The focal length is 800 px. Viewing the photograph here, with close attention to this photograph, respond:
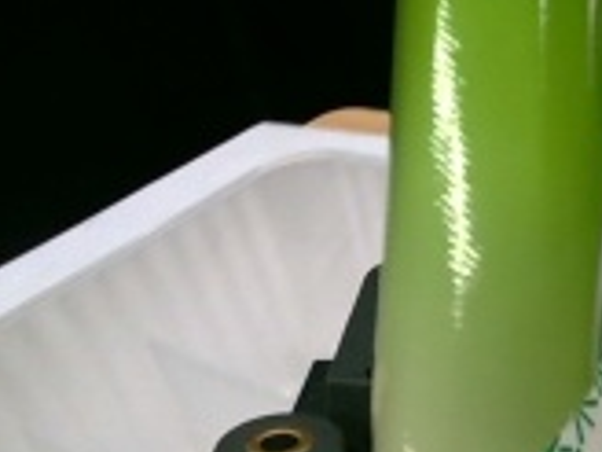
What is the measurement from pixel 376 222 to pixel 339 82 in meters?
1.229

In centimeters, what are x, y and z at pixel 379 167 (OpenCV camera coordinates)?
(3.1, -2.2, 30.6)

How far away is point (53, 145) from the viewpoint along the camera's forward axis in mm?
1179

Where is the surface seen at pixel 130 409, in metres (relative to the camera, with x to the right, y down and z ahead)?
(-0.057, 0.063, 0.288)

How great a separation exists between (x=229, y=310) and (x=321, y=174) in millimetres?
63

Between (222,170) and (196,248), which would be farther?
(222,170)

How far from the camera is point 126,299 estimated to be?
11.23 inches

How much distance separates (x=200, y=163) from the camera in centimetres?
61.4

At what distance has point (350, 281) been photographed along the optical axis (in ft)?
1.092

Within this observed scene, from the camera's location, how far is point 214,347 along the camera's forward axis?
1.014ft

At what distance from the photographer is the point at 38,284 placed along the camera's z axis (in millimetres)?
502

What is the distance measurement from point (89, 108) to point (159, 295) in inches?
37.75

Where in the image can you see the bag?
(497, 218)

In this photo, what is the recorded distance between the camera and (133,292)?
287 millimetres

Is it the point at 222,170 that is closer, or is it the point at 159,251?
the point at 159,251

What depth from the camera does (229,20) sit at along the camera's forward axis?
1339 millimetres

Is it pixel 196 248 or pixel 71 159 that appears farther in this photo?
pixel 71 159

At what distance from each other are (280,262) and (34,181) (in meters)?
0.908
